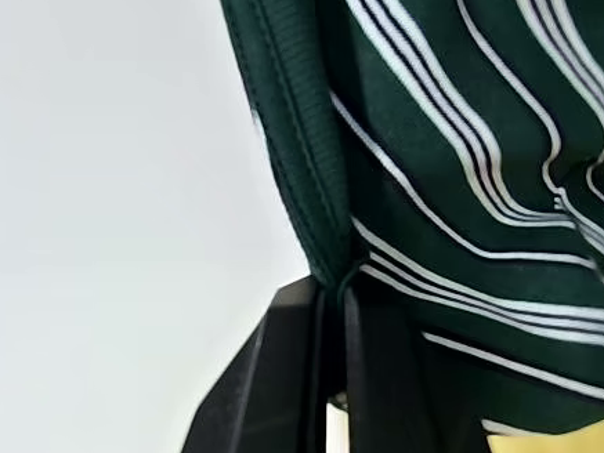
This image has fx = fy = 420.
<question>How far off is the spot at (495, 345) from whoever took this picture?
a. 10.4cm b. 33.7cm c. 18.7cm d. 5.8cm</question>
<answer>a</answer>
